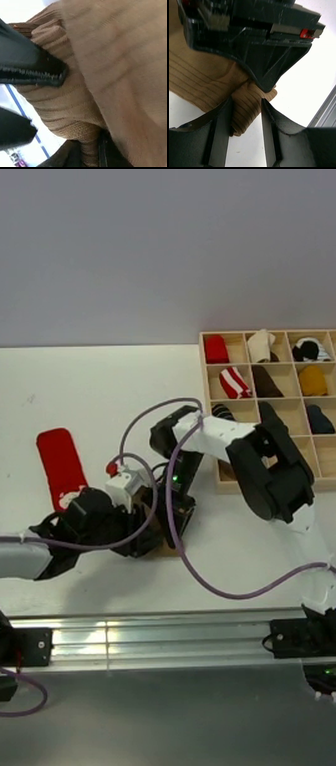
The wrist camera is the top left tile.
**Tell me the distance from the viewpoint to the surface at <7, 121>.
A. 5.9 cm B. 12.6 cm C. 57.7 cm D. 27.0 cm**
B. 12.6 cm

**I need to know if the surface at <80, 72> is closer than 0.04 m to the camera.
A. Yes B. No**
B. No

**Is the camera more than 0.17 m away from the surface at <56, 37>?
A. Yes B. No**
B. No

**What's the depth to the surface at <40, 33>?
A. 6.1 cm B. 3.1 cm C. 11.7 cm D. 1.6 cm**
C. 11.7 cm

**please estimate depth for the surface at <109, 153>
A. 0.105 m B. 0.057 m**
A. 0.105 m

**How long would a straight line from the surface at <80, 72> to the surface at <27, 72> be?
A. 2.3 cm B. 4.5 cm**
A. 2.3 cm

